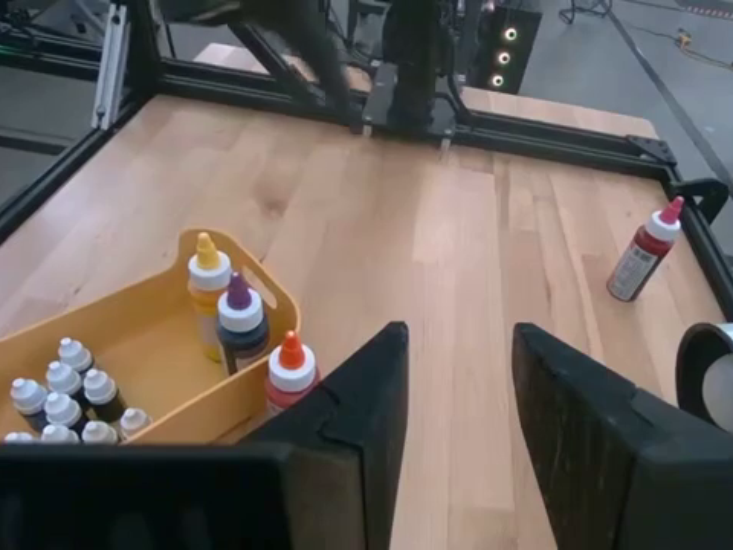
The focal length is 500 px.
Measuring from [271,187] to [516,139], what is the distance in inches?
13.58

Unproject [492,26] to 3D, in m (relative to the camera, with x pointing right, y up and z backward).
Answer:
(0.643, 1.266, -2.465)

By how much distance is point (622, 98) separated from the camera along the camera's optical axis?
2.94 m

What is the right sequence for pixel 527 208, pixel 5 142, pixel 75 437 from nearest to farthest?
1. pixel 75 437
2. pixel 527 208
3. pixel 5 142

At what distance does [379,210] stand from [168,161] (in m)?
0.25

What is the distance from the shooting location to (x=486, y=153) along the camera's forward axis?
67.4 centimetres

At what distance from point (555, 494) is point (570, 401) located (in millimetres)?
19

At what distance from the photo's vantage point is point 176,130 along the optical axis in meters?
0.64

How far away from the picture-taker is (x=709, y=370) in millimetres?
324

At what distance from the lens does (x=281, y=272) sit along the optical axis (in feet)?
1.58

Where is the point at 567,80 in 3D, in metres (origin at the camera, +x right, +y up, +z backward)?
(1.282, 1.244, -3.046)

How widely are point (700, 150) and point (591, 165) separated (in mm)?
2477

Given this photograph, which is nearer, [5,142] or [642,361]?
[642,361]

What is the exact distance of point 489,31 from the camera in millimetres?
2471

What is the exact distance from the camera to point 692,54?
3.66 meters

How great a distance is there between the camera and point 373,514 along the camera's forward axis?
0.07 m

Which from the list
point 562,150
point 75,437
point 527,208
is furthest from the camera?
point 562,150

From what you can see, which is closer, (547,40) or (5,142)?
(5,142)

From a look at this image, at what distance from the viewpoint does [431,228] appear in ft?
1.80

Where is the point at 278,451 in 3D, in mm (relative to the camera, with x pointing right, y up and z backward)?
(-7, -13, -38)

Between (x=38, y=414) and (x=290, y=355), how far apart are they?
0.554 feet

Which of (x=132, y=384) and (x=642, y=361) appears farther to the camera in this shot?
(x=642, y=361)

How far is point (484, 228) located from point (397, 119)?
0.682ft
